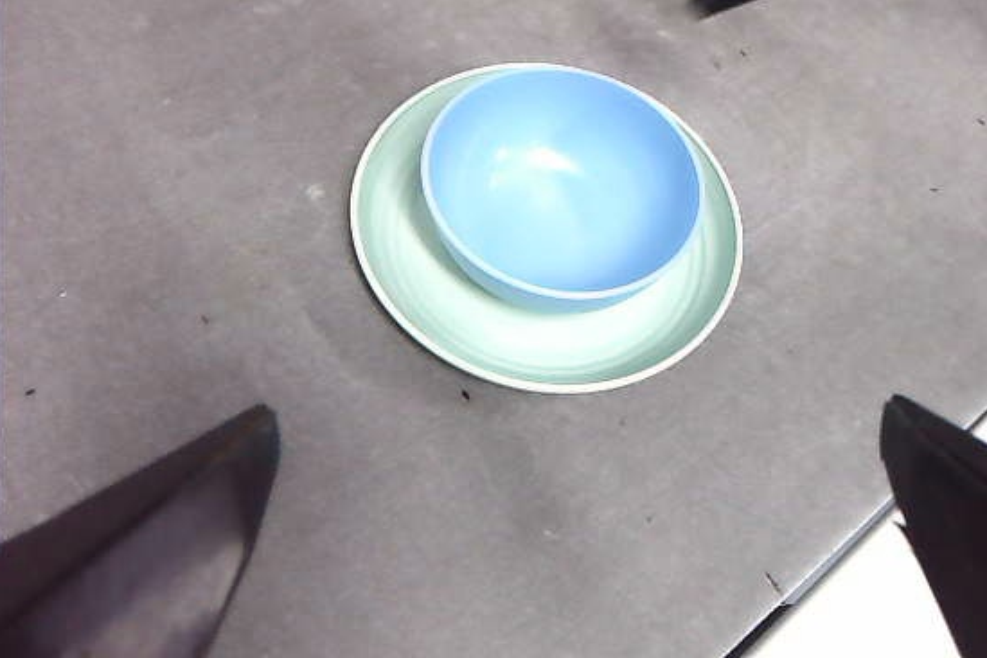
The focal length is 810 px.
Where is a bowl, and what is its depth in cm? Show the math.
Location: (561, 184)
Opposite edges: (439, 235), (684, 137)
Apparent span = √((684 - 439)² + (235 - 137)²) = 264 px
Actual span ≈ 13.8 cm
Distance = focal length × actual span / apparent span = 810 × 13.8 / 264 = 42.3 cm
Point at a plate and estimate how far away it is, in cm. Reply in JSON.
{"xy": [533, 351], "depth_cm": 39.0}
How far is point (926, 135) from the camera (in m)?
0.53
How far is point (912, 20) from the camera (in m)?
0.59
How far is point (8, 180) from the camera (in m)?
0.40
